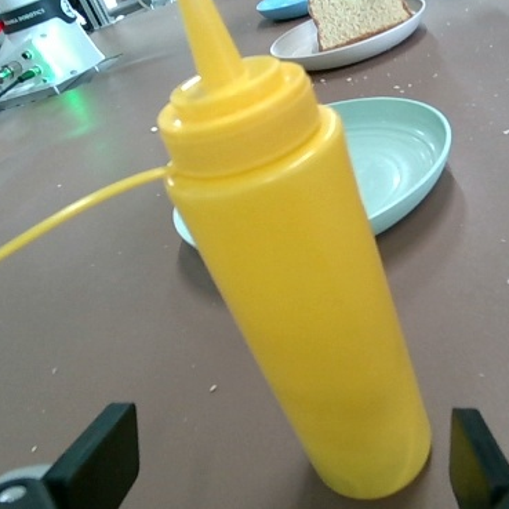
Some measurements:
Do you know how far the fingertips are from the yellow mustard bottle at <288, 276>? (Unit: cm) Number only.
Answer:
6
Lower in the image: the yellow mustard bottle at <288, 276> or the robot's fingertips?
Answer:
the robot's fingertips
